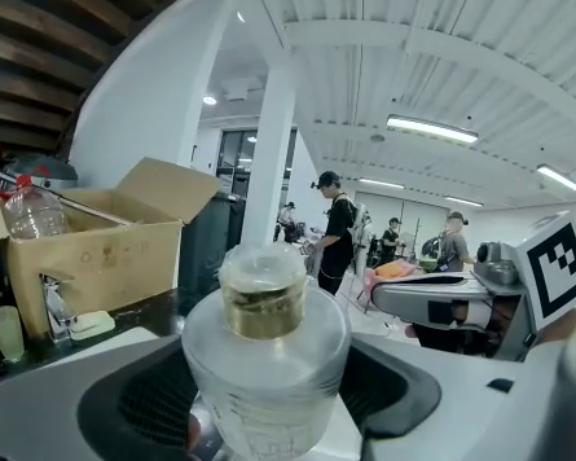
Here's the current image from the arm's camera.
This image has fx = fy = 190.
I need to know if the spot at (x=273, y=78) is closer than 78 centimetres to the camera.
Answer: No
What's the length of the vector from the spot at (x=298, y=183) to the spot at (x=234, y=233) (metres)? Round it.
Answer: 4.21 metres
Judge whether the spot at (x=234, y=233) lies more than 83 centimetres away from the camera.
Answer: Yes
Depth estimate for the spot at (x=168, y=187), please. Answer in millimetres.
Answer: 781 millimetres
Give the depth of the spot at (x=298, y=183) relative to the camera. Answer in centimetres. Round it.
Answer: 574 centimetres
